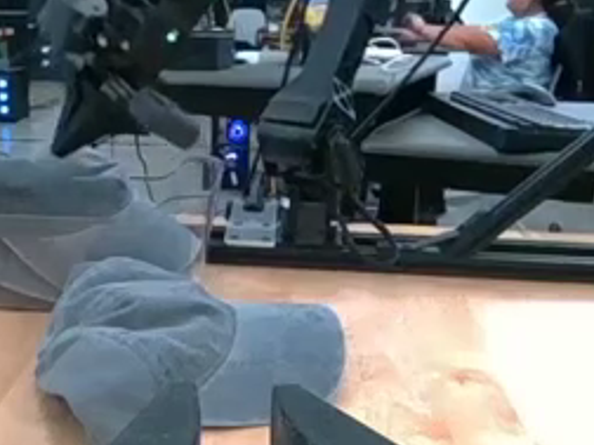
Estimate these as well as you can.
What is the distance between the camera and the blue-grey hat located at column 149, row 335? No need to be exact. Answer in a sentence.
It's 46cm away.
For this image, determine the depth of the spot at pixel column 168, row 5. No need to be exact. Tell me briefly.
Roughly 58cm from the viewpoint.
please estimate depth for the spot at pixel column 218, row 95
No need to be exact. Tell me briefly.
Close to 108cm.
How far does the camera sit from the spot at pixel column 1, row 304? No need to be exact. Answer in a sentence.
Its depth is about 60cm.
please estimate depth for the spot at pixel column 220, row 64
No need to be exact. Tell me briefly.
Roughly 115cm from the viewpoint.
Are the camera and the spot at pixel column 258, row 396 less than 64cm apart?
Yes
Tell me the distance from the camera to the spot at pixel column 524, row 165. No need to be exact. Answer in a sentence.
I'd say 103cm.
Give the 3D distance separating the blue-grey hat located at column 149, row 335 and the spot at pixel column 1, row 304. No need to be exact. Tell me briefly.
~21cm
